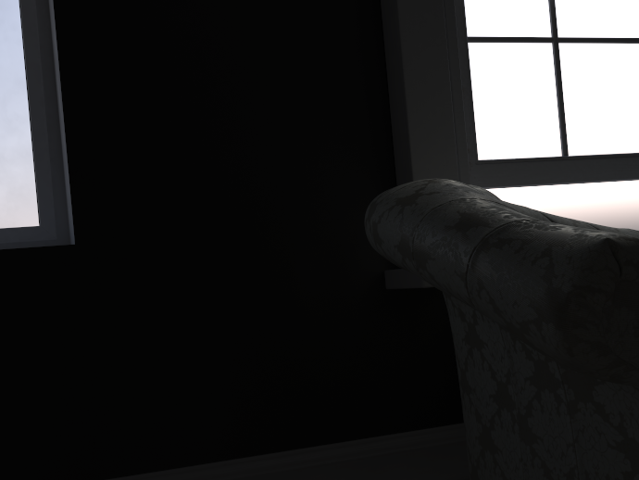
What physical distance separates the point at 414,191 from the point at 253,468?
1.29 metres

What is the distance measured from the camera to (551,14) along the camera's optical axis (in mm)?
3209

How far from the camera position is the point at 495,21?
10.3ft

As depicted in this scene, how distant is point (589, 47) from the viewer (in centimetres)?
327

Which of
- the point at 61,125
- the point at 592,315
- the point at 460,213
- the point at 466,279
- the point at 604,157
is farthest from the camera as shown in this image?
the point at 604,157

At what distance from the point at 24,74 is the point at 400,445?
1869mm

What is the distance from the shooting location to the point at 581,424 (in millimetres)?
1517

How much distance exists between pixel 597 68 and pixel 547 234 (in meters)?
2.12

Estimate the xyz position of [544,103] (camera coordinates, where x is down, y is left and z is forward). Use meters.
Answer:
(-0.52, -0.86, 3.18)

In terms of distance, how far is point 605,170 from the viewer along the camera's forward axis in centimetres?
322

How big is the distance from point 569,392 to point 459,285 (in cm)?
29

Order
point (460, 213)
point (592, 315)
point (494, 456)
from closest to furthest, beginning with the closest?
point (592, 315) → point (460, 213) → point (494, 456)

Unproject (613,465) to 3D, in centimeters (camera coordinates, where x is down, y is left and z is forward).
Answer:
(40, -52, 145)

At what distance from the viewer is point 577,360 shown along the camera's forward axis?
1.26 metres

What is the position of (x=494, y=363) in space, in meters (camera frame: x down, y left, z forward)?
(0.27, -0.38, 1.81)

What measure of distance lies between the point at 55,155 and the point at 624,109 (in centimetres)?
219

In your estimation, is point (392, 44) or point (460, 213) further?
point (392, 44)

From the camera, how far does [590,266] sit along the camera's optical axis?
1.25 metres

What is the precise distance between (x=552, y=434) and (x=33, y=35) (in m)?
2.23

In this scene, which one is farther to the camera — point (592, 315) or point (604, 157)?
point (604, 157)

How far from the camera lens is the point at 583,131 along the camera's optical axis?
323 cm

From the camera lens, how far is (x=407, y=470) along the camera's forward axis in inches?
114

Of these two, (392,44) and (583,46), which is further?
(583,46)
